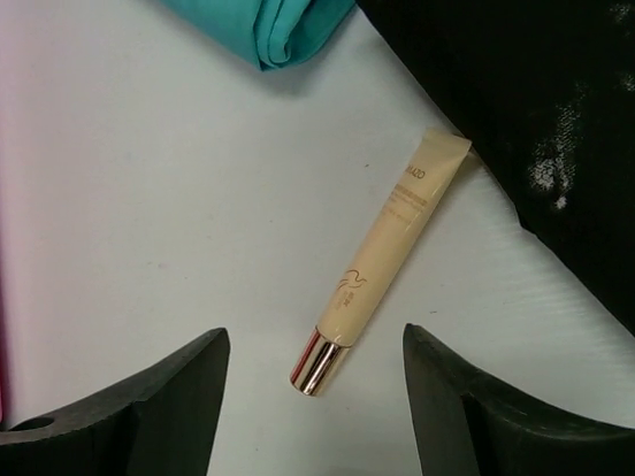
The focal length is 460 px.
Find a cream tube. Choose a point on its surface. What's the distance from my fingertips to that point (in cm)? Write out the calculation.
Where the fingertips would meet: pixel (315, 338), depth ≈ 14.9 cm
Cream tube: pixel (388, 247), depth ≈ 18.6 cm
Ahead = object depth − fingertip depth = 18.6 − 14.9 = 3.7 cm
Right of the fingertips ≈ 2.8 cm
Down from the fingertips ≈ -3.2 cm
Distance = √(ahead² + right² + down²) = √(3.7² + 2.8² + (-3.2)²) = 5.6 cm
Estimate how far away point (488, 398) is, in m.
0.087
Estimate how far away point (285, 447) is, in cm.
22.3
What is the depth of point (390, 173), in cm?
19.7
